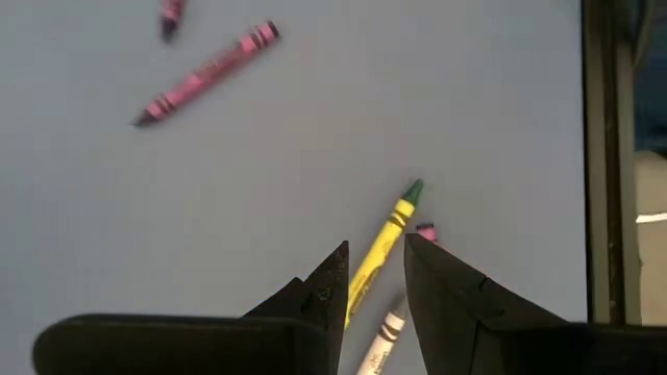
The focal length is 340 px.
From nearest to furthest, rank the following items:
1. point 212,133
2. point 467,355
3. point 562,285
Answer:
point 467,355 → point 562,285 → point 212,133

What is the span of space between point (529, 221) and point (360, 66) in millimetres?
115

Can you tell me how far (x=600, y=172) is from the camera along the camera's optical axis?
0.158 meters

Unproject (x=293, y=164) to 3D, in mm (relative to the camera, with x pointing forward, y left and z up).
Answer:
(176, 22, 14)

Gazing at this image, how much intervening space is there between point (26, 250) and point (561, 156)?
28.9 cm

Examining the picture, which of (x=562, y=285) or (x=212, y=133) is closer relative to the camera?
(x=562, y=285)

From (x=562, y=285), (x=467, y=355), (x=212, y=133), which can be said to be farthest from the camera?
(x=212, y=133)

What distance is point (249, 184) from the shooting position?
0.581 feet

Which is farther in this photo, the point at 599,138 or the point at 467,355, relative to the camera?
the point at 599,138

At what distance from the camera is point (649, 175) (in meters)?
0.158

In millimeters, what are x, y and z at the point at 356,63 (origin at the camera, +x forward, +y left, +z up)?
(177, -11, 67)

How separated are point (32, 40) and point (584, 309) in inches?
13.08

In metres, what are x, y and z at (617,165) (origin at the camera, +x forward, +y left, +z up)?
(0.158, -0.133, 0.012)

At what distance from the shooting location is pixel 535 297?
0.158 metres

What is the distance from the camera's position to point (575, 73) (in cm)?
16.5

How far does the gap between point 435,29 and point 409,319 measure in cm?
14.7

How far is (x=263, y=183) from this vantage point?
6.95 inches

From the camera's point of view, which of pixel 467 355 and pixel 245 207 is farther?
pixel 245 207

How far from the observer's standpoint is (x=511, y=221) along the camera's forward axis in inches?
6.38

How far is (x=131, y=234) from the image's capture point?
182mm

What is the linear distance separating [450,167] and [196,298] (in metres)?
0.146

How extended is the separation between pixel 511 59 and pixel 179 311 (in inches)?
8.41

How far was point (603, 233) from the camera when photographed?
0.156 metres
